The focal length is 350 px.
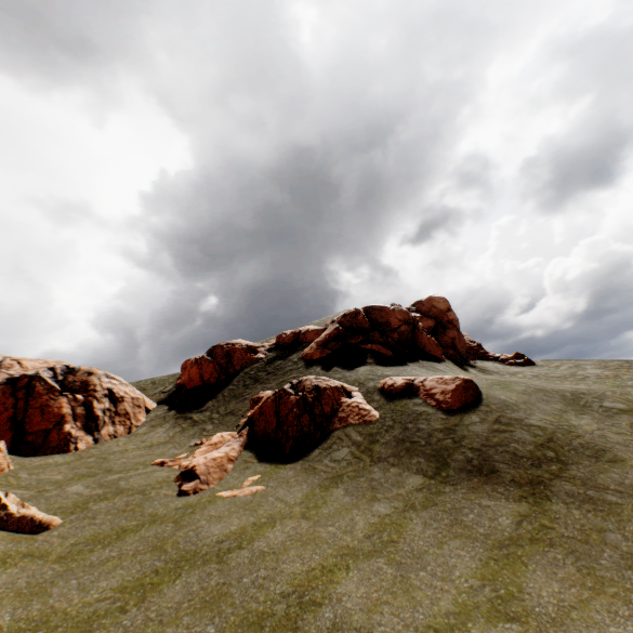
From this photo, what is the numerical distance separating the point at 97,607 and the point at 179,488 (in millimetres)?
6445

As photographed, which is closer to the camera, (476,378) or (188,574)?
(188,574)

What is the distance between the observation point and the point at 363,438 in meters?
15.6

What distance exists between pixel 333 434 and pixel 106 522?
9.44 metres

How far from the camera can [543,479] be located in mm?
11053

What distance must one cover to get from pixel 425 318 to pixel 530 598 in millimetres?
30318

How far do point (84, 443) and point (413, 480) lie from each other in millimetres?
18949

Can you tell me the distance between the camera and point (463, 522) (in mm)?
10012

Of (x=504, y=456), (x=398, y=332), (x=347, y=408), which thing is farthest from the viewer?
(x=398, y=332)

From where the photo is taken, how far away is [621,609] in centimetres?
670

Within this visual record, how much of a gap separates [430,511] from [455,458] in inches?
113

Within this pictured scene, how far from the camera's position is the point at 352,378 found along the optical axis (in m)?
21.2

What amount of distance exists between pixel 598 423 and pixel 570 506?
6.60 meters

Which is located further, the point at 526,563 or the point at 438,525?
the point at 438,525

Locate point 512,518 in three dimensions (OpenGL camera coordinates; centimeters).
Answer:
(576, -599, -983)

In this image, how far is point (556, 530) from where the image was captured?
9.12 meters

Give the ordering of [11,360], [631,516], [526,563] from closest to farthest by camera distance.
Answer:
[526,563], [631,516], [11,360]

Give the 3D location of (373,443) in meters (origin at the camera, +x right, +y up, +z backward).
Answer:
(2.56, -5.69, -15.12)

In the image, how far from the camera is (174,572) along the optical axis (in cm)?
883

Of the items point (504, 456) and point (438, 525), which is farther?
point (504, 456)

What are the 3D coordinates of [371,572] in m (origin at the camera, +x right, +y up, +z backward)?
(1.37, -6.35, -8.26)

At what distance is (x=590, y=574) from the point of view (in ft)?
25.2

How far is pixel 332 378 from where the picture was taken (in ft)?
71.9
